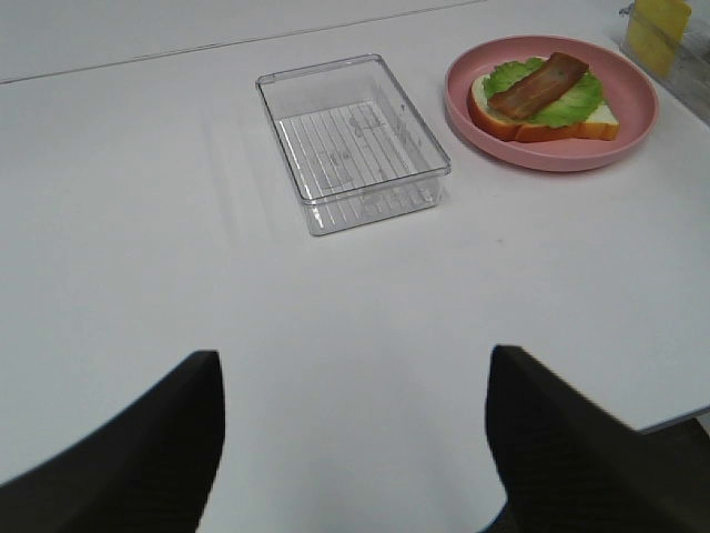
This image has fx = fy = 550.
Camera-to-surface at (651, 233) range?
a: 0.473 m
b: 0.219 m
a

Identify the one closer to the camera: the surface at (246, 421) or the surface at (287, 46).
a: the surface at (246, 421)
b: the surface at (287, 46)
a

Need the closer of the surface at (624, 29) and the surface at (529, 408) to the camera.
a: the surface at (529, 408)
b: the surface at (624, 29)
a

